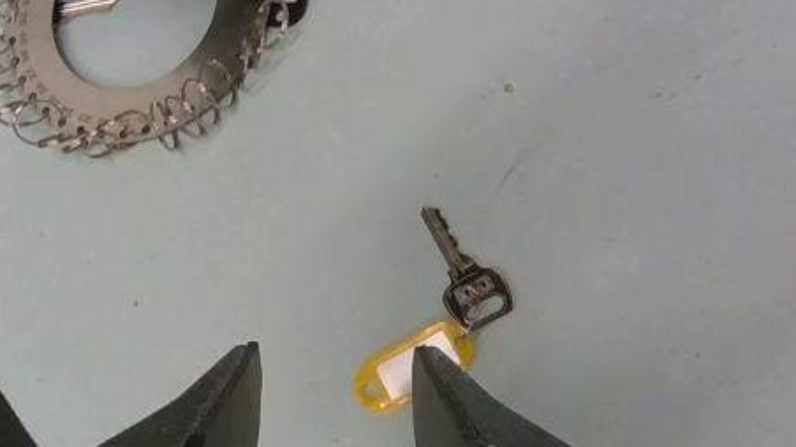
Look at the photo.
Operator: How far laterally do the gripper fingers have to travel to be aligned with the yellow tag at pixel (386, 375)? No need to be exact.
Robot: 2 centimetres to the right
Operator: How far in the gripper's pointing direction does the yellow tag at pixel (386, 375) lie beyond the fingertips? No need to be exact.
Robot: Roughly 6 centimetres
